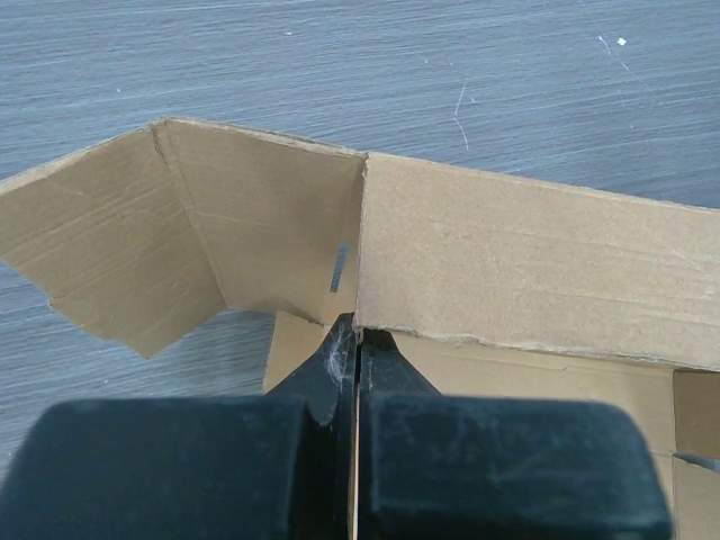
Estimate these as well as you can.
shallower of pixel (252, 248) and pixel (692, 384): Pixel (252, 248)
estimated depth of pixel (304, 216): 6.9 inches
pixel (645, 520) or pixel (457, 162) in front: Pixel (645, 520)
Distance (pixel (29, 330), pixel (252, 248)): 7.0 inches
